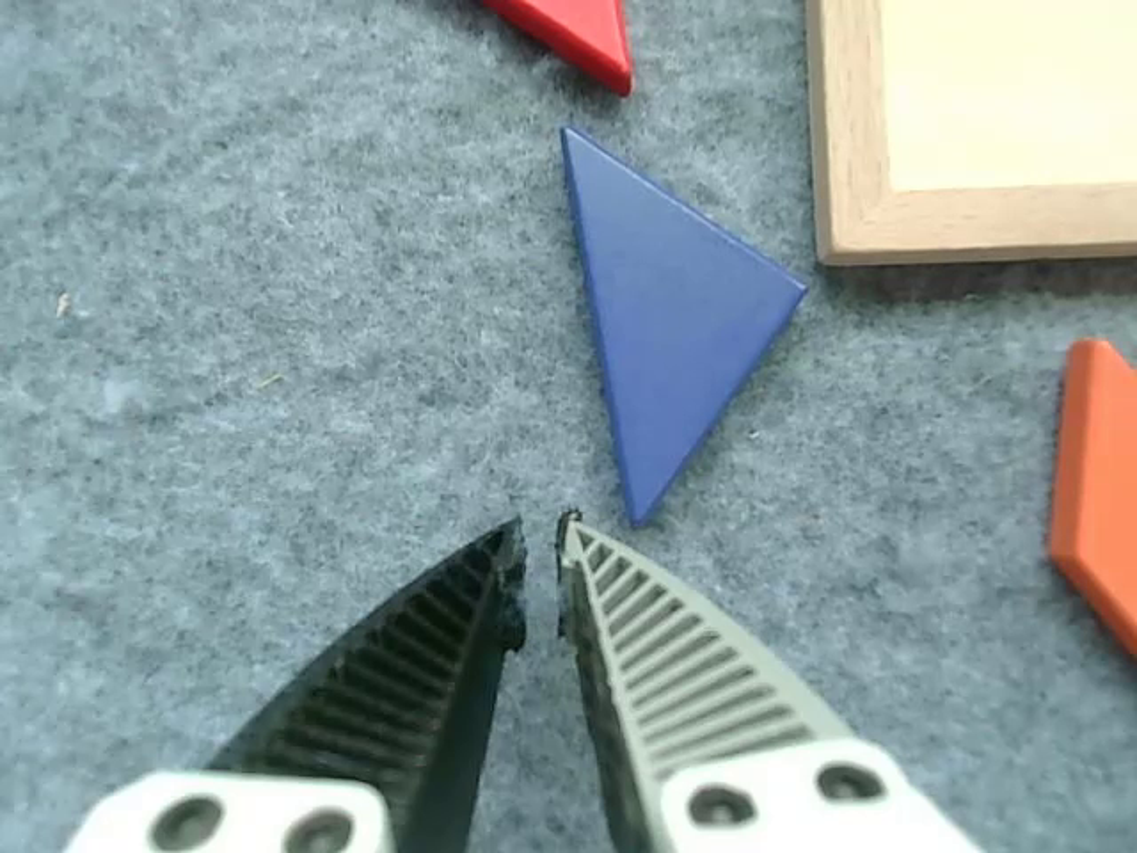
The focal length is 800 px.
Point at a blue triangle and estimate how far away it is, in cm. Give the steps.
Location: (693, 306)
Edges: (593, 327), (803, 289)
Size in pixels = sqrt((803 - 593)**2 + (327 - 289)**2) = 213 px
True size ~ 3.3 cm
Distance = focal length * true size / size in pixels = 800 * 3.3 / 213 = 12.4 cm
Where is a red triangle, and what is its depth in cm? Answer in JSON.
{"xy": [587, 31], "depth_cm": 12.9}
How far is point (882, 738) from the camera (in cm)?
12.9
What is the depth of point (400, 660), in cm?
9.7
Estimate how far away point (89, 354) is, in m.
0.139
